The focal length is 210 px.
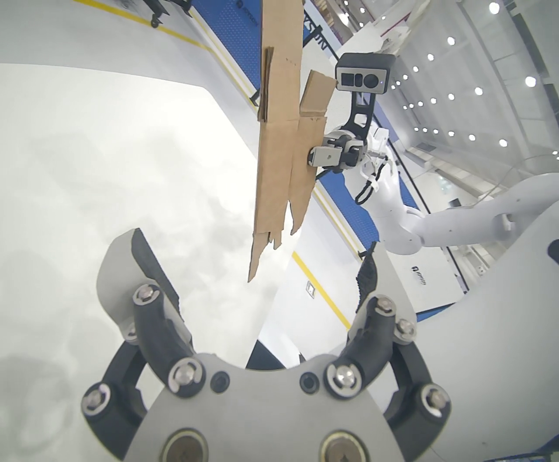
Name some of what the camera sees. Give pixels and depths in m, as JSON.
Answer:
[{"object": "carton", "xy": [279, 153], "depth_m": 0.170}]

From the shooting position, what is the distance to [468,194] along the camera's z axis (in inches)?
189.45

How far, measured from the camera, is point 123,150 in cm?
35.1

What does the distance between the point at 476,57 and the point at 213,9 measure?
5.23 m

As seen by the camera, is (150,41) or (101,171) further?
(150,41)

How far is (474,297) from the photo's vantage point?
29.1cm

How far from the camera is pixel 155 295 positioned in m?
0.07

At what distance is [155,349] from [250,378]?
0.03 m

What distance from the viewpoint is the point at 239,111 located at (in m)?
2.43

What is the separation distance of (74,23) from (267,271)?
199.5cm

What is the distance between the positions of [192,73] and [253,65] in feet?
3.69

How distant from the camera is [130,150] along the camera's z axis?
1.187ft

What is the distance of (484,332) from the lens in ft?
0.81

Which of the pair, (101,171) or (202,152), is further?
(202,152)

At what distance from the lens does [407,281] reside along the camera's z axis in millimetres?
3205

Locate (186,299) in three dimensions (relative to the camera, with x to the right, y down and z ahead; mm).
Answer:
(-128, 103, 328)

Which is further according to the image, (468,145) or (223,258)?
(468,145)

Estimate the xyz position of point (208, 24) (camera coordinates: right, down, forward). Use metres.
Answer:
(-0.793, -2.833, 2.637)
